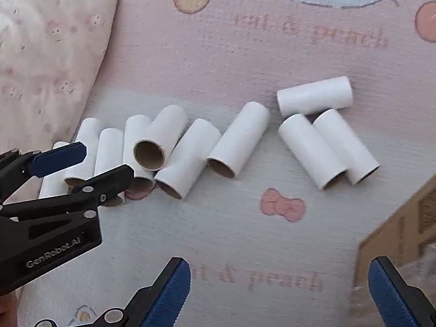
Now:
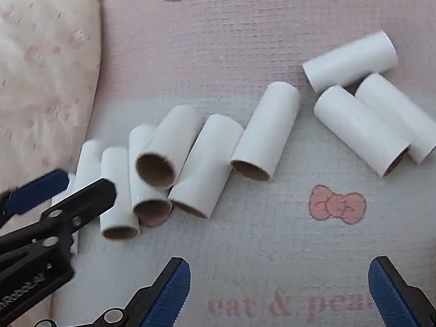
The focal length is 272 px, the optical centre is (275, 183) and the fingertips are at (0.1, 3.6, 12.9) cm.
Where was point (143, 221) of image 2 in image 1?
[128, 193]
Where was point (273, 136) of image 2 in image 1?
[243, 144]
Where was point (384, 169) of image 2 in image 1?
[323, 184]
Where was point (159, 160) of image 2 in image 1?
[155, 148]
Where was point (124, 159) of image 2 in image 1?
[120, 140]
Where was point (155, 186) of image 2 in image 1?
[146, 167]
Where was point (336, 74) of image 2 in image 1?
[301, 104]
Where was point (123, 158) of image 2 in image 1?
[118, 139]
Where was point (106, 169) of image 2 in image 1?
[103, 146]
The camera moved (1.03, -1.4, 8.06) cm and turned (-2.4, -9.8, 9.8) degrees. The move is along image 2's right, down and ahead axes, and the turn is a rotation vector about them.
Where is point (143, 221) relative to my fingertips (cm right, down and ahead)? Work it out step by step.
Match in image 1: (128, 193)
Lens distortion: too large to triangulate
Estimated depth ≈ 25.7 cm
Right of the camera ≈ -13.8 cm
Down from the camera ≈ 3.9 cm
Offset = (right, down, depth) - fingertips = (-13.8, 3.9, 25.7) - (0.1, 3.6, 12.9) = (-13.9, 0.3, 12.8) cm
Between the fingers? no
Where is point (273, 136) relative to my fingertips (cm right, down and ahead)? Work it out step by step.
Match in image 1: (243, 144)
Lens distortion: small
Without the rotation = (243, 144) rotated by (2.4, 9.8, -9.8) degrees = (282, 135)
Disparity in x = 282 - 273 = 9 px, too small to triangulate
Estimated depth ≈ 27.8 cm
Right of the camera = (x - centre x) × depth / focal length = (273 - 275) × 27.8 / 272 = -0.2 cm
Down from the camera = (y - centre y) × depth / focal length = (136 - 183) × 27.8 / 272 = -4.8 cm
Offset = (right, down, depth) - fingertips = (-0.2, -4.8, 27.8) - (0.1, 3.6, 12.9) = (-0.3, -8.4, 14.9) cm
Between the fingers? no
